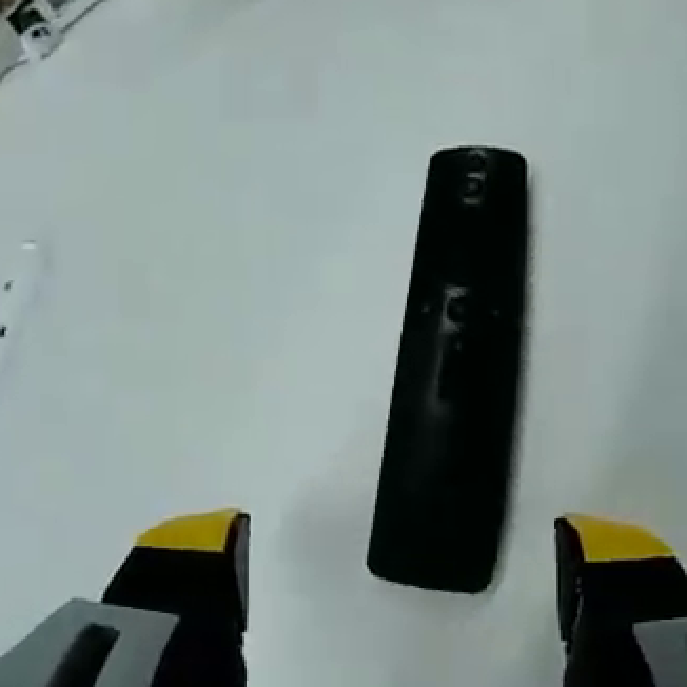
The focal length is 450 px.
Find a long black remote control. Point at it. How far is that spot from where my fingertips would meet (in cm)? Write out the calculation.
Where the fingertips would meet: at (400, 467), depth ≈ 12.4 cm
Long black remote control: at (458, 369), depth ≈ 13.1 cm
Forward = object depth - fingertip depth = 13.1 - 12.4 = 0.7 cm
Right of the fingertips ≈ 1.7 cm
Down from the fingertips ≈ -2.8 cm
Total distance = √(forward² + right² + down²) = √(0.7² + 1.7² + (-2.8)²) = 3.3 cm
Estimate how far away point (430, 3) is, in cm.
22.9
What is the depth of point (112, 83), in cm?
27.7
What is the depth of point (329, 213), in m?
0.178
